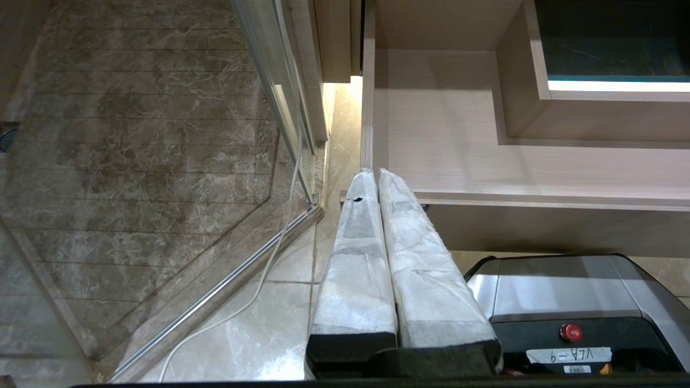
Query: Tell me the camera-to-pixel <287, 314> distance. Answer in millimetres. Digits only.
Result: 747
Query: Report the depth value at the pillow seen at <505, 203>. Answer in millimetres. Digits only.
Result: no pillow in this image
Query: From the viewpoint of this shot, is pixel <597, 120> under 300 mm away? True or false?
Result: false
